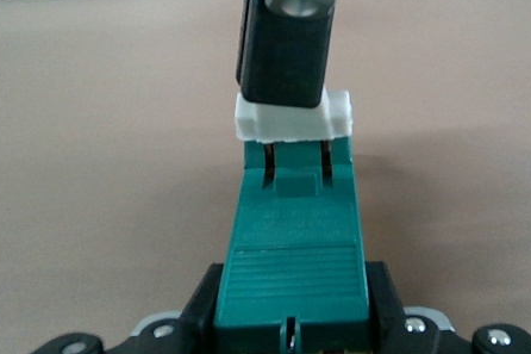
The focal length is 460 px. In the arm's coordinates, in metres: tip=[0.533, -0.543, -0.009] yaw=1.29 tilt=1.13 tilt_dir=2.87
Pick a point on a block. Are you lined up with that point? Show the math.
Block: at (295, 227)
Going straight down, the gripper lands at: (299, 287)
Offset right in the image: about 0.001 m
Offset up in the image: about -0.003 m
Image right, in the arm's axes = (cos(yaw), sin(yaw)) = (cos(1.29), sin(1.29)) = (0.277, 0.961)
Image up, in the arm's axes = (-sin(yaw), cos(yaw)) = (-0.961, 0.277)
Move = offset right * image right + offset up * image up = 0.001 * (0.277, 0.961) + (-0.003) * (-0.961, 0.277) = (0.003, 0.000) m
Target = tip + move = (0.533, -0.543) + (0.003, 0.000) = (0.536, -0.543) m
Length of the move = sqrt(0.003^2 + 0.000^2) = 0.003 m
Lined up (within 0.02 m)? 0.003 < 0.02, so yes
